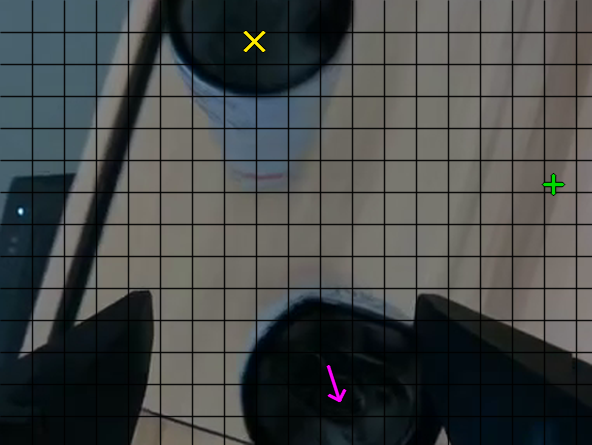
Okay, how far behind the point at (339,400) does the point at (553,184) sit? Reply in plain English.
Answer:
From the viewpoint, the point at (553,184) is farther than the point at (339,400) by approximately 22 centimetres.
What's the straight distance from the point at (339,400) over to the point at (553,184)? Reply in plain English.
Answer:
The point at (553,184) lies at a distance from the point at (339,400) of about 28 centimetres.
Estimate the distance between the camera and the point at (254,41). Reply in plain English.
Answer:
The depth of the point at (254,41) is 14 centimetres.
